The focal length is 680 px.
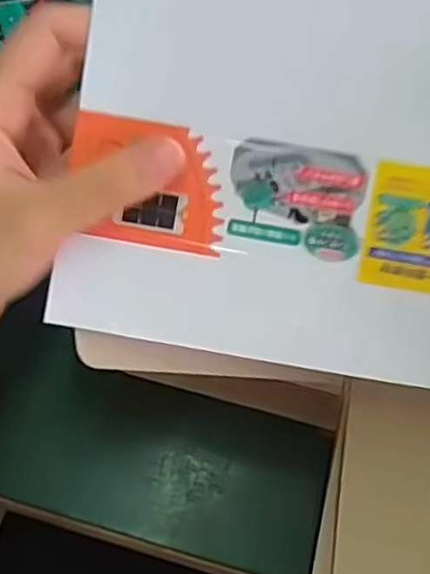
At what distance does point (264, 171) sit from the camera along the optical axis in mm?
248

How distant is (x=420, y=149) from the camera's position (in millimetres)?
249

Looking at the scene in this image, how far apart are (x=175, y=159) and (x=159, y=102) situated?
0.02 m

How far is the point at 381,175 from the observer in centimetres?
24.5

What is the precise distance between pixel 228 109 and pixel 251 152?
0.02m

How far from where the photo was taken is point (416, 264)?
0.825 feet

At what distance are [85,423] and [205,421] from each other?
0.07 metres

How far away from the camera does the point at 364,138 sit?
0.25 m

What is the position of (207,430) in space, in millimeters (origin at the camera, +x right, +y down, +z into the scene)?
(-5, 86, 427)

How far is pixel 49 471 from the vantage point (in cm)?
39.1

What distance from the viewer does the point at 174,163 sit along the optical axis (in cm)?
24.2

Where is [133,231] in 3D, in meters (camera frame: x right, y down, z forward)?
(-0.030, -0.021, 0.252)

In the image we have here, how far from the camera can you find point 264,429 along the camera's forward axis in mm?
431

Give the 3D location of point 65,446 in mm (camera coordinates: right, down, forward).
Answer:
(-85, 89, 396)

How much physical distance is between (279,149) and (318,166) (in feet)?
0.05

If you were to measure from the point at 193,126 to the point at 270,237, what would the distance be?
5.0 centimetres

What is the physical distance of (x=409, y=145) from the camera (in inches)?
9.81
